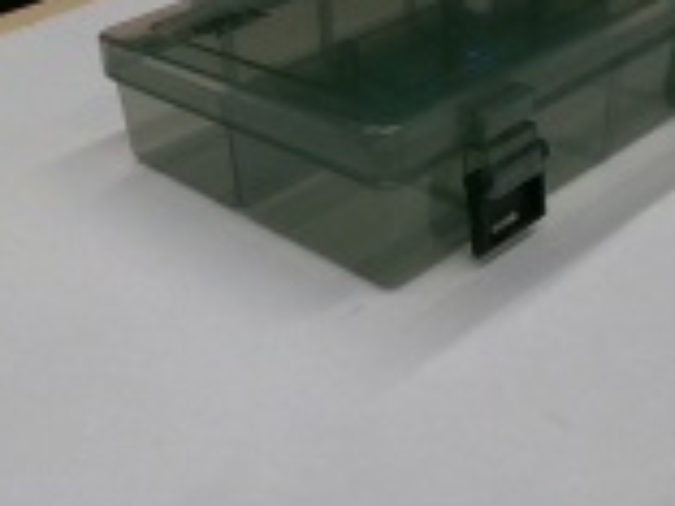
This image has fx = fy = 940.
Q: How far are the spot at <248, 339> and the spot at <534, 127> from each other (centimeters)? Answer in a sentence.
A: The vector from the spot at <248, 339> to the spot at <534, 127> has a length of 9.4cm.
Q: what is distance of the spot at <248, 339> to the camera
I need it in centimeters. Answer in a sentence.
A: The camera sees the spot at <248, 339> at a depth of 23.8cm.
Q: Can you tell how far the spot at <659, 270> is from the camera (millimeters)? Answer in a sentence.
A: In this image, the depth of the spot at <659, 270> is roughly 254mm.
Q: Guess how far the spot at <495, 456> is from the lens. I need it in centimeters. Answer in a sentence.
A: The spot at <495, 456> has a depth from the camera of 19.9cm.
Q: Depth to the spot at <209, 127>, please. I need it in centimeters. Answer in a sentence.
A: The z-distance from the camera to the spot at <209, 127> is 27.9cm.
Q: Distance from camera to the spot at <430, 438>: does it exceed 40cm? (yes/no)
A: No
